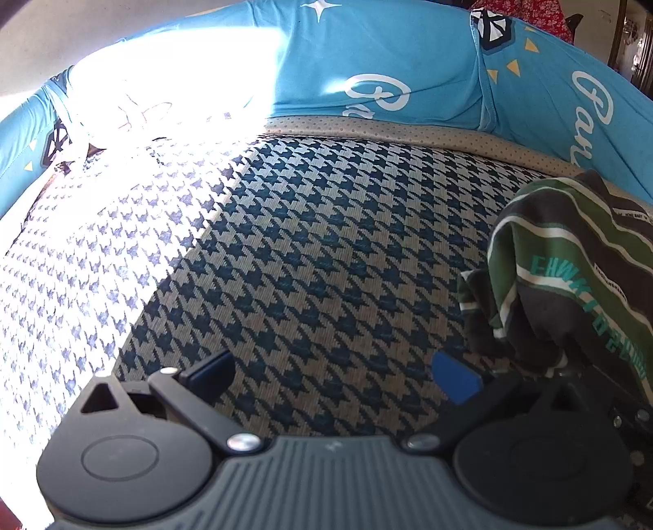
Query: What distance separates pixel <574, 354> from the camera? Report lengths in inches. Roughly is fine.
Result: That's 5 inches.
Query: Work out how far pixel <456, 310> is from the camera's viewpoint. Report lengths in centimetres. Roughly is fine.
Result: 20 centimetres or so.
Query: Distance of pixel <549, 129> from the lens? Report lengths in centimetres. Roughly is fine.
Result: Somewhere near 28 centimetres.
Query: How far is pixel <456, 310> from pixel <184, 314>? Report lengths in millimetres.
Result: Just about 197 millimetres.
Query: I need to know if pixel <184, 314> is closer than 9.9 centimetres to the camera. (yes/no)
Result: No
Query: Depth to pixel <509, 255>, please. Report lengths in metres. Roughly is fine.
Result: I'd say 0.17 metres.
